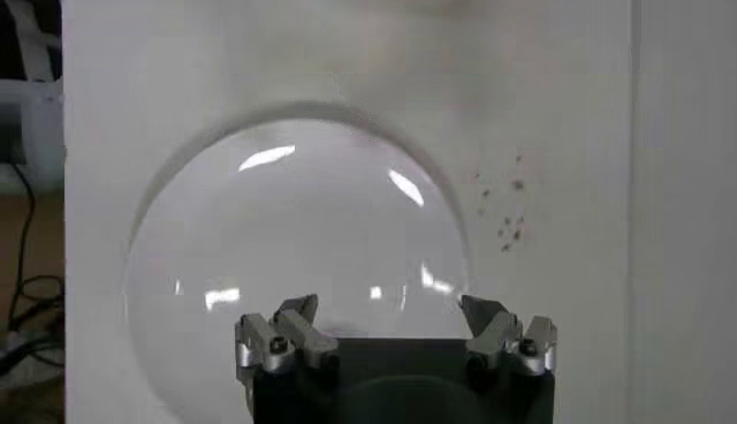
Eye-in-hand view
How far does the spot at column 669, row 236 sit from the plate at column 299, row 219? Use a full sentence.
From the plate at column 299, row 219 to the spot at column 669, row 236 it is 395 millimetres.
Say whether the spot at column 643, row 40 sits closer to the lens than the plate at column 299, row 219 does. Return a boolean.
false
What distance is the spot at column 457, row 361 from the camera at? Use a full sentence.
Seen from the camera, the spot at column 457, row 361 lies at a depth of 149 millimetres.
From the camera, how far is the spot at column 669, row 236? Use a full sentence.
In this image, the depth of the spot at column 669, row 236 is roughly 404 millimetres.
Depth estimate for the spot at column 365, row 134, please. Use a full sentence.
The depth of the spot at column 365, row 134 is 360 millimetres.
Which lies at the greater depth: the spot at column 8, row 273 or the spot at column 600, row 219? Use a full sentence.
Looking at the spot at column 8, row 273 and the spot at column 600, row 219, the one further back is the spot at column 8, row 273.
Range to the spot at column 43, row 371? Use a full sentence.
The spot at column 43, row 371 appears at a camera distance of 900 millimetres.
